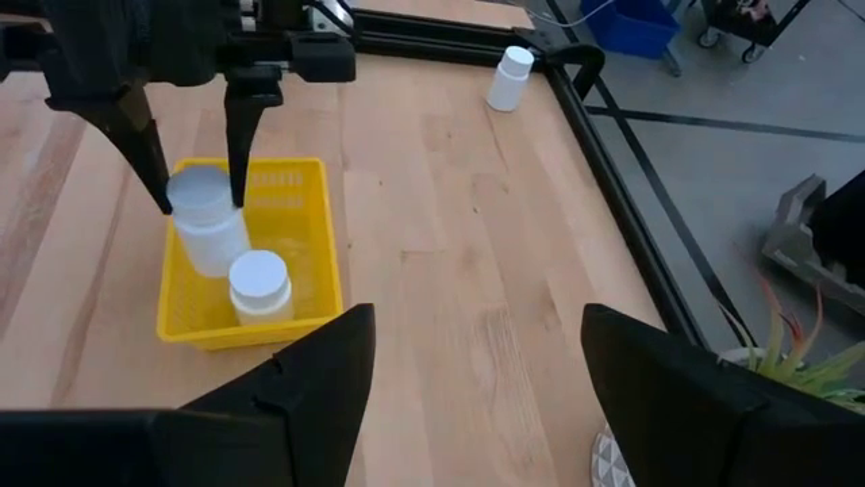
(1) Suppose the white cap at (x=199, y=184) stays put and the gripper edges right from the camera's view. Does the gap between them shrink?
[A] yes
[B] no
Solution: B
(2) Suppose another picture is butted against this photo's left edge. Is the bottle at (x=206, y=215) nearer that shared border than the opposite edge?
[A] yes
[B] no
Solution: A
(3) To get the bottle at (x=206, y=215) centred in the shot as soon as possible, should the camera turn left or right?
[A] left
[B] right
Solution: A
